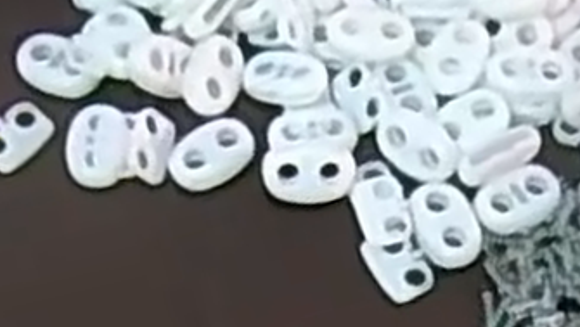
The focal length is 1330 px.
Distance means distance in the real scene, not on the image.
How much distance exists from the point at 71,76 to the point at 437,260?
10.4 cm

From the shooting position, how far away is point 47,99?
341mm

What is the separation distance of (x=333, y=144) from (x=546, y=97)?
56 mm

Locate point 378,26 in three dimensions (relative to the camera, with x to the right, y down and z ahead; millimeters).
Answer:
(23, -35, 344)

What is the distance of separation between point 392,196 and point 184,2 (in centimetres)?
7.5

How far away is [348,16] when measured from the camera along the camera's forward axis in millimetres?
345

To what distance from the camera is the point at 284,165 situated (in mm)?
327

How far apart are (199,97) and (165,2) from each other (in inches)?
1.16

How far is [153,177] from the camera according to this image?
0.330 meters

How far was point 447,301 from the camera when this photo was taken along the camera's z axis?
12.44 inches

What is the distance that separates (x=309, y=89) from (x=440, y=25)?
0.126 ft

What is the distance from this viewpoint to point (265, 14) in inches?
13.59

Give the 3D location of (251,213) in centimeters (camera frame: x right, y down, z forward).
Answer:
(-0.9, 1.2, 32.5)

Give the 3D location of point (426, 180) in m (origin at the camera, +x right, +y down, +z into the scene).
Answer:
(0.034, 0.004, 0.329)

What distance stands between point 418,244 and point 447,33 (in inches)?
2.29

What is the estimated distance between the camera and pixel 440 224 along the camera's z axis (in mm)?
323

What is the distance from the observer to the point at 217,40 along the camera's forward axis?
342 mm

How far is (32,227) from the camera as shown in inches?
12.74
